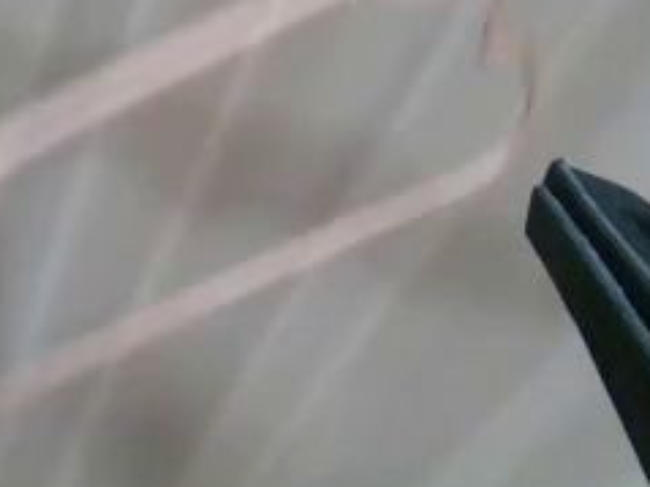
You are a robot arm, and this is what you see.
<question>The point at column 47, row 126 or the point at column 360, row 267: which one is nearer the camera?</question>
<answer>point at column 47, row 126</answer>
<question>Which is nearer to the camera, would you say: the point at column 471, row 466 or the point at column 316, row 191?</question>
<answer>point at column 316, row 191</answer>
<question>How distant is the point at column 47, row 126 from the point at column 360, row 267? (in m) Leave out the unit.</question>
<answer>0.261</answer>
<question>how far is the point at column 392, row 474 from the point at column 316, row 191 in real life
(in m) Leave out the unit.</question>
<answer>0.348</answer>
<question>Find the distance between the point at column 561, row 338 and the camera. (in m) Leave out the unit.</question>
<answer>0.759</answer>
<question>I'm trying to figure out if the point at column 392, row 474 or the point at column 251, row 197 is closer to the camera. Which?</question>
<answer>point at column 251, row 197</answer>
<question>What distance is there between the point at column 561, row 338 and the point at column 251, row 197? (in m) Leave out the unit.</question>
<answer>0.287</answer>
